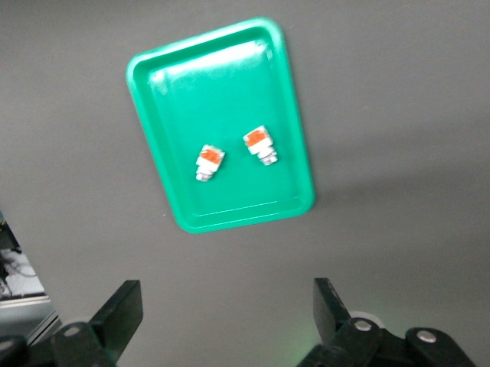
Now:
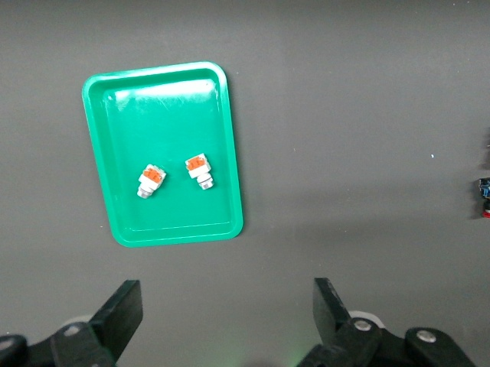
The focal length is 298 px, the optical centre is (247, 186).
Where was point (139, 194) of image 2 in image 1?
[199, 178]
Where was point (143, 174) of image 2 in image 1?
[200, 156]
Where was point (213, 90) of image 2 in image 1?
[266, 52]
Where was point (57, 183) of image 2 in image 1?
[115, 176]
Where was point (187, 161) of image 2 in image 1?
[245, 137]
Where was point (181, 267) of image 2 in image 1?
[249, 249]
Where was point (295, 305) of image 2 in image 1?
[377, 278]
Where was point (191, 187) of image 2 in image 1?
[252, 164]
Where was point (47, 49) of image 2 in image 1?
[84, 35]
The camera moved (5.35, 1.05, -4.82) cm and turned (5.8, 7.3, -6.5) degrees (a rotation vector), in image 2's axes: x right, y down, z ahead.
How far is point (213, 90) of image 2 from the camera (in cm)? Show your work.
In image 1: (266, 52)
Lens distortion: small
Without the rotation = (266, 52) rotated by (-5.8, -7.3, 6.5) degrees = (241, 88)
Parallax in x = 241 - 213 = 28 px
Pixels from centre = 241 - 247 = -6 px
Depth = (focal length × move right - pixels from centre × move ahead) / parallax = (298 × 5.35 - (-6) × (-4.82)) / 28 = (1594.3 - 28.92) / 28 = 1565.38 / 28 = 55.9 cm
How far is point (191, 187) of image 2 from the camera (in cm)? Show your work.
In image 1: (252, 164)
Lens distortion: small
Without the rotation = (252, 164) rotated by (-5.8, -7.3, 6.5) degrees = (215, 193)
Parallax in x = 215 - 191 = 24 px
Pixels from centre = 215 - 247 = -32 px
Depth = (focal length × move right - pixels from centre × move ahead) / parallax = (298 × 5.35 - (-32) × (-4.82)) / 24 = (1594.3 - 154.24) / 24 = 1440.06 / 24 = 60.0 cm
